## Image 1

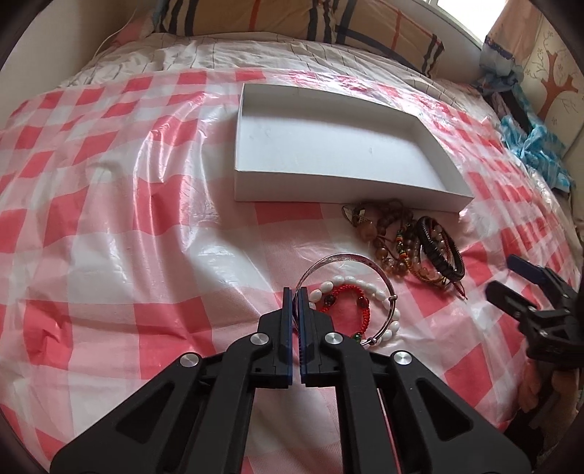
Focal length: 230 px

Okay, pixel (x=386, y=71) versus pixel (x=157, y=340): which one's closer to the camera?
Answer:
Pixel (x=157, y=340).
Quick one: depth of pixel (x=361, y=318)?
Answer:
5.9 in.
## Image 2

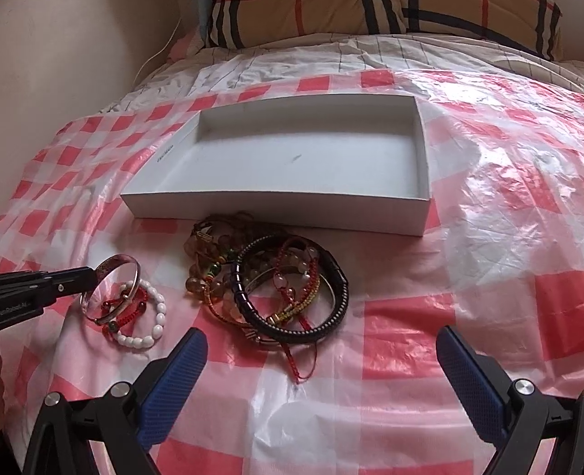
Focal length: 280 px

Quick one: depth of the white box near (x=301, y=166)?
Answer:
10.6 in.
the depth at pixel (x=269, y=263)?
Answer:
7.9 in.
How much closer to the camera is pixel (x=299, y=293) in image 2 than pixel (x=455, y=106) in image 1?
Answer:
14.6 in.
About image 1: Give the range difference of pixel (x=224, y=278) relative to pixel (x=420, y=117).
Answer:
-10.8 in.
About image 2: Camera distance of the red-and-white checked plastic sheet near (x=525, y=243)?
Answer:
5.5 in.
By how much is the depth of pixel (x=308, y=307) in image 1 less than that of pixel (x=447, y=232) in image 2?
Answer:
3.1 in.
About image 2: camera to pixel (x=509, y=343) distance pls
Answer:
4.6 in.
